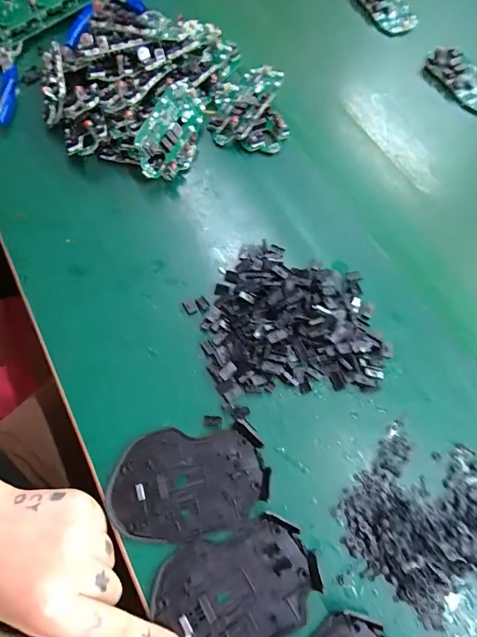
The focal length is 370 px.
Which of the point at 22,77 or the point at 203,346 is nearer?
the point at 203,346

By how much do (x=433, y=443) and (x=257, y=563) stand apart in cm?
15.3

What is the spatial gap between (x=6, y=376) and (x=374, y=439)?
764 millimetres

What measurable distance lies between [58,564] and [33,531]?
0.03 m

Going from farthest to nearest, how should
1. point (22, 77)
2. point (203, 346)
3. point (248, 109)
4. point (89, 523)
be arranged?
point (22, 77)
point (248, 109)
point (203, 346)
point (89, 523)

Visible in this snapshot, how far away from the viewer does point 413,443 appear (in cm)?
27.9

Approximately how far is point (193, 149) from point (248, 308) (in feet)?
0.59

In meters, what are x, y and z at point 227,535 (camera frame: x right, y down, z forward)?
(-0.009, 0.151, 0.247)

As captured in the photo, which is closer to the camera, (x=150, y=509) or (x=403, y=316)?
(x=150, y=509)

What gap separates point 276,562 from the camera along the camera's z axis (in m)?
0.24

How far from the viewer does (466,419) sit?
29.0 cm

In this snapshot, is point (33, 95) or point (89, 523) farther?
point (33, 95)

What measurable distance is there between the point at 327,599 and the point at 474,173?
1.310 feet

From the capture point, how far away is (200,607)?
0.23 m

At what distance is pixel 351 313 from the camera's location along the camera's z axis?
311 millimetres

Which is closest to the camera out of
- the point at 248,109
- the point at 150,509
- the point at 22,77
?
the point at 150,509

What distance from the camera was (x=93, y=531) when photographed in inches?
8.87

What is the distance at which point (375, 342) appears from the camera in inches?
11.85

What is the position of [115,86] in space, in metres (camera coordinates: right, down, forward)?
(-0.121, -0.222, 0.356)

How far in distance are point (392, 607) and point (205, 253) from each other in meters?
0.29

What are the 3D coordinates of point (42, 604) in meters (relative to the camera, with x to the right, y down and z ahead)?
(-0.106, 0.154, 0.180)

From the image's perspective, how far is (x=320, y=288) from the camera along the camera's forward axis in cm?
30.4

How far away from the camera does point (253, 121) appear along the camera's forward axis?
0.37 meters
